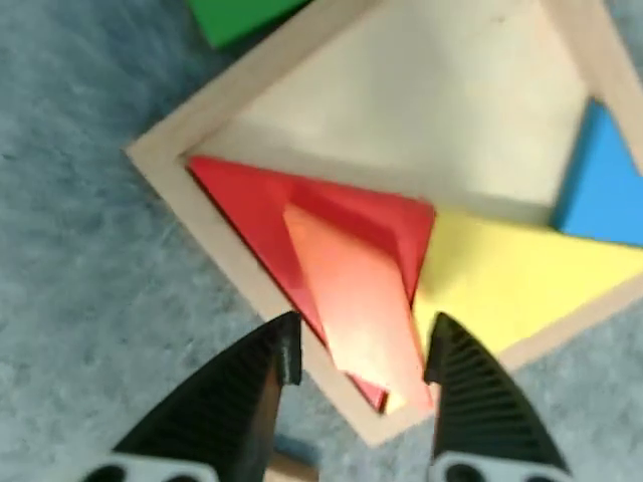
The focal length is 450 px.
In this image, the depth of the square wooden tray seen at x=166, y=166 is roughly 12.2 cm.
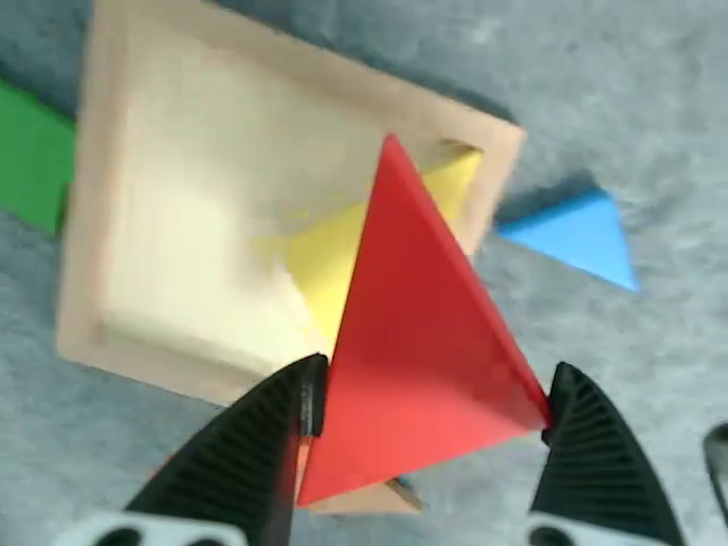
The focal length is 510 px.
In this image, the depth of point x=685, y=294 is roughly 17.0 cm.
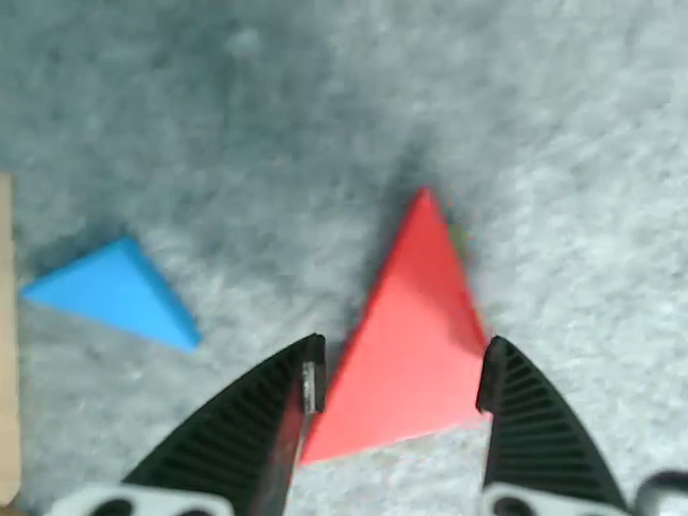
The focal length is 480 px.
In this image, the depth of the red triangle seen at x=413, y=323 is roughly 12.7 cm.
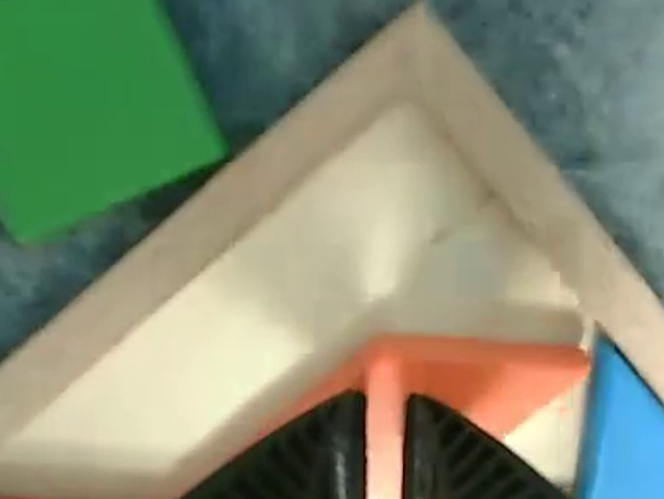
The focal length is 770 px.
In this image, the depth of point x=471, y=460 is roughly 10.6 cm.
